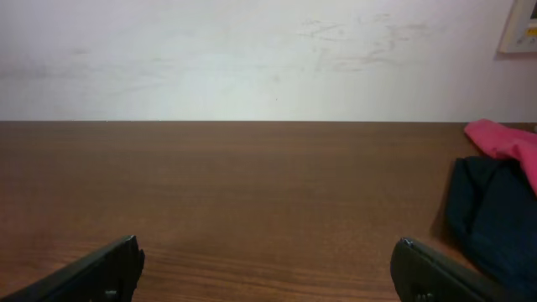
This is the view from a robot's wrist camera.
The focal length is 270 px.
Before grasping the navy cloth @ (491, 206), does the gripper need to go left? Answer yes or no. no
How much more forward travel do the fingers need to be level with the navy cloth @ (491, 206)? 18.5 centimetres
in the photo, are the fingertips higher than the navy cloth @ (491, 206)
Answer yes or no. no
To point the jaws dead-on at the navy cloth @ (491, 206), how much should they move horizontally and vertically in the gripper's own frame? 25.8 centimetres to the right, 11.7 centimetres down
